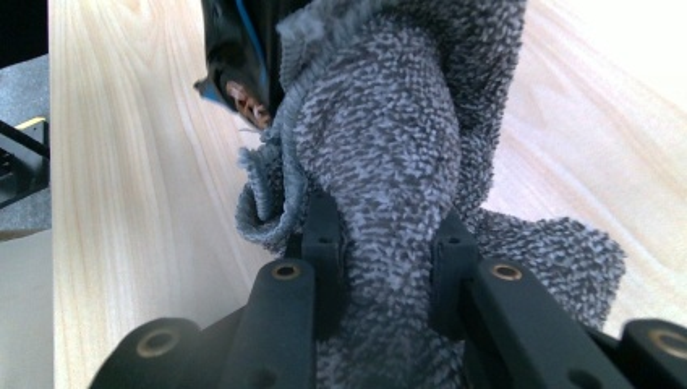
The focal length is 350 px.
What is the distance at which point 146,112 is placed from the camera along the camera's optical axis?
0.212 m

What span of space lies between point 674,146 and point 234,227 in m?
0.194

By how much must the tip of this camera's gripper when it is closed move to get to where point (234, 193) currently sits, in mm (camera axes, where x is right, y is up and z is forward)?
(-62, 7, 61)

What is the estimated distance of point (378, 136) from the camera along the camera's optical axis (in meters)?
0.082

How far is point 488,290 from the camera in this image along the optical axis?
6.6 cm

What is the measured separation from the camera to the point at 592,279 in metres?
0.092

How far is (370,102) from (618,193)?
123 mm

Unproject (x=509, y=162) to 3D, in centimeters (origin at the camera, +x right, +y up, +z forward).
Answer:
(7.4, 1.4, 15.7)

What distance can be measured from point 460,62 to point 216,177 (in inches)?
5.23

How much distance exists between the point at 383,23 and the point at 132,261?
15.3 cm

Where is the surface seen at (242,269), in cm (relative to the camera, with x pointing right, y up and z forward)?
(-4.4, -3.3, 15.3)

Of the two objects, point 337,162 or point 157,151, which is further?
point 157,151

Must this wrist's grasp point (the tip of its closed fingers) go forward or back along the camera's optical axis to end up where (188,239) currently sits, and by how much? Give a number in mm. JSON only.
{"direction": "forward", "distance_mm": 53}

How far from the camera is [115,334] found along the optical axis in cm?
14.9

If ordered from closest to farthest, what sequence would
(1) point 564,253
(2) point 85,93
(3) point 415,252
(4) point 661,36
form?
1. (3) point 415,252
2. (1) point 564,253
3. (4) point 661,36
4. (2) point 85,93

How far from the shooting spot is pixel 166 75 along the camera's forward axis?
8.88 inches

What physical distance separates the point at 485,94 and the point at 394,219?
0.046 meters

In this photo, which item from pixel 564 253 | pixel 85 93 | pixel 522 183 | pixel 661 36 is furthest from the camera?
pixel 85 93

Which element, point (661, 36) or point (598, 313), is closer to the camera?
point (598, 313)

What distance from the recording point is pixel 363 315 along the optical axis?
72 millimetres

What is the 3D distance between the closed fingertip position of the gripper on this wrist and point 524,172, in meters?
0.083

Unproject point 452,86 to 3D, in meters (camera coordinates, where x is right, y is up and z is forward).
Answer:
(0.030, 0.029, 0.096)

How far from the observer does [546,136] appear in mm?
159

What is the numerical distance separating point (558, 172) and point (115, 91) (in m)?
0.258

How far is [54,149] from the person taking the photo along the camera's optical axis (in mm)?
211

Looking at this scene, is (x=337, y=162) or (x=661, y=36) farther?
(x=661, y=36)

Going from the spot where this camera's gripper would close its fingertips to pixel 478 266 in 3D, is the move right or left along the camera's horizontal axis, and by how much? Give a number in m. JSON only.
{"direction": "right", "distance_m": 0.019}
